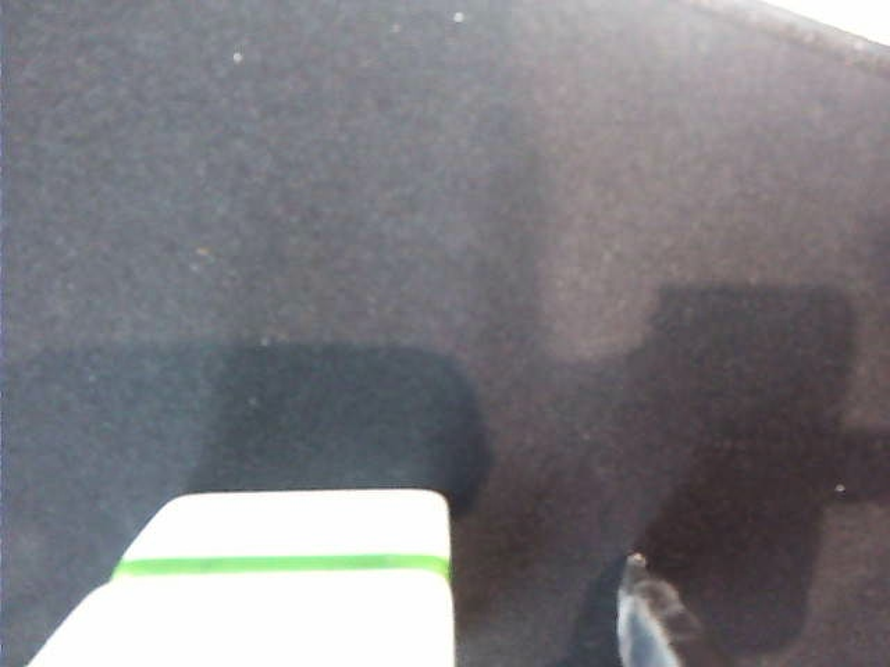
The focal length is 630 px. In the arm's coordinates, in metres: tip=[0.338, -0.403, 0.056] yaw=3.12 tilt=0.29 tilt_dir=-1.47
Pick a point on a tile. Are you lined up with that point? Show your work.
Tile: pixel (278, 584)
Going straight down, the gripper lands at: (403, 548)
Offset right in the picture: about -0.011 m
Offset up in the picture: about 0.014 m (measured in the arm's xy plane; from this camera angle, the point appears below the landing spot)
Picture right, in the arm's axes = (cos(yaw), sin(yaw)) = (cos(3.12), sin(3.12)) = (-1.000, 0.022)
Picture up, in the arm's axes = (-sin(yaw), cos(yaw)) = (-0.022, -1.000)
Move = offset right * picture right + offset up * picture up = -0.011 * (-1.000, 0.022) + 0.014 * (-0.022, -1.000) = (0.011, -0.014) m
Goal = tip + move = (0.338, -0.403) + (0.011, -0.014) = (0.349, -0.417) m
Length of the move = sqrt(0.011^2 + (-0.014)^2) = 0.018 m
Lined up (within 0.02 m)? 0.018 < 0.02, so yes
